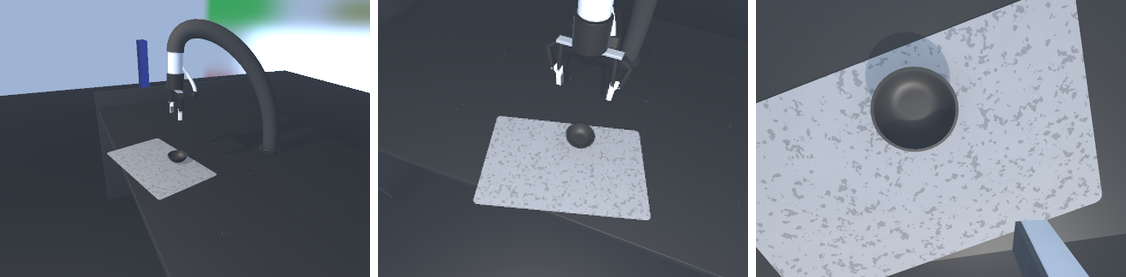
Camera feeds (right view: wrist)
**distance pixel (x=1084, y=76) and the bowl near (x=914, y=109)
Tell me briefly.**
19.2 centimeters or so.

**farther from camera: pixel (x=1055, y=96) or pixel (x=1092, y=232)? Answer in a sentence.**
Pixel (x=1092, y=232) is deeper.

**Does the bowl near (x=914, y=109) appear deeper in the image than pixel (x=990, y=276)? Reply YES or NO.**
NO

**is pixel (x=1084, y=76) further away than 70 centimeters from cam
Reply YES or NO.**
NO

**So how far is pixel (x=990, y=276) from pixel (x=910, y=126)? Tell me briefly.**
Somewhere around 140.2 centimeters.

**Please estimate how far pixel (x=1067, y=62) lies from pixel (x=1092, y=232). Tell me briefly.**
About 25.2 centimeters.

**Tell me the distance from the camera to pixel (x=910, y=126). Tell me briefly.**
28.1 centimeters from the camera.

